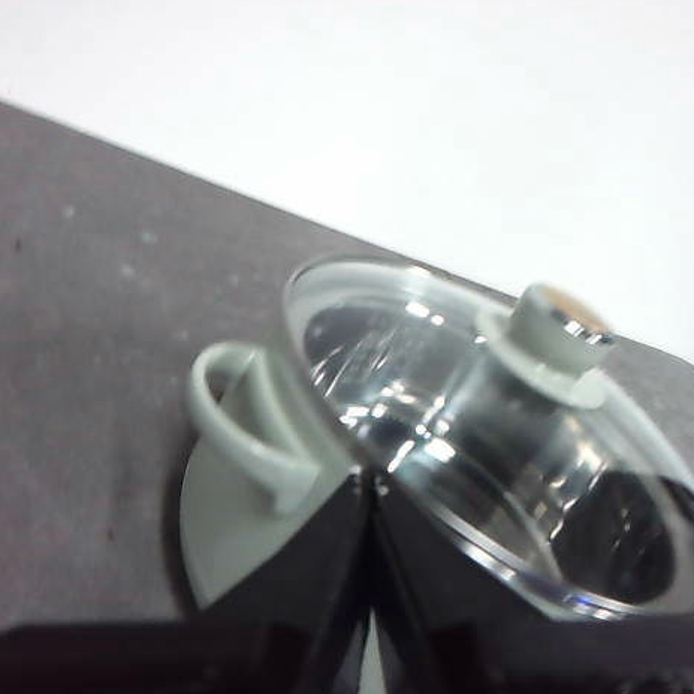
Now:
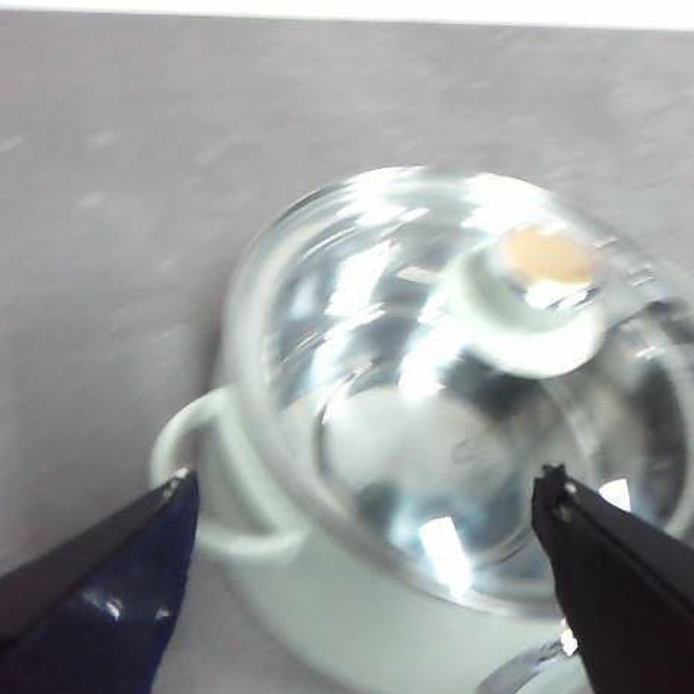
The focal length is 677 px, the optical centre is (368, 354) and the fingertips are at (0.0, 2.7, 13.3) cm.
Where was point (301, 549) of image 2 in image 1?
[311, 484]
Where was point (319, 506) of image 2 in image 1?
[349, 435]
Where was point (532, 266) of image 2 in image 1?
[566, 309]
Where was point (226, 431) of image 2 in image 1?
[261, 374]
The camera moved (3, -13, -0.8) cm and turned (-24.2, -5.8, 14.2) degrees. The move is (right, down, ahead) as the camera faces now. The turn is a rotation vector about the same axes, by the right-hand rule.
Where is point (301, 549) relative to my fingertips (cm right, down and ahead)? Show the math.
Match in image 1: (311, 484)
Lens distortion: small
Without the rotation = (311, 484) rotated by (24.2, 5.8, -14.2) degrees = (378, 198)
Shift in y = 198 - 549 = -351 px
Pixels from centre = 198 - 354 = -156 px
Depth = (focal length * move down - pixels from centre * move ahead) / shift = (677 * (-13) - (-156) * (-0.8)) / (-351) = (-8801 - 124.8) / (-351) = -8925.8 / (-351) = 25.4 cm
Right of the camera = (x - centre x) * depth / focal length = (301 - 368) * 25.4 / 677 = -2.5 cm
Down from the camera = (y - centre y) * depth / focal length = (549 - 354) * 25.4 / 677 = 7.3 cm
From the fingertips = (right, down, depth) - fingertips = (-2.5, 7.3, 25.4) - (0.0, 2.7, 13.3) = (-2.5, 4.6, 12.1) cm
If I closed now, would that point be between the fingertips? no
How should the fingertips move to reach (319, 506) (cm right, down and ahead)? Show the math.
Match in image 1: (349, 435)
Lens distortion: small
Without the rotation = (349, 435) rotated by (24.2, 5.8, -14.2) degrees = (403, 138)
Shift in y = 138 - 506 = -368 px
Pixels from centre = 138 - 354 = -216 px
Depth = (focal length * move down - pixels from centre * move ahead) / shift = (677 * (-13) - (-216) * (-0.8)) / (-368) = (-8801 - 172.8) / (-368) = -8973.8 / (-368) = 24.4 cm
Right of the camera = (x - centre x) * depth / focal length = (319 - 368) * 24.4 / 677 = -1.8 cm
Down from the camera = (y - centre y) * depth / focal length = (506 - 354) * 24.4 / 677 = 5.5 cm
From the fingertips = (right, down, depth) - fingertips = (-1.8, 5.5, 24.4) - (0.0, 2.7, 13.3) = (-1.8, 2.8, 11.1) cm
If I closed now, would that point be between the fingertips? no
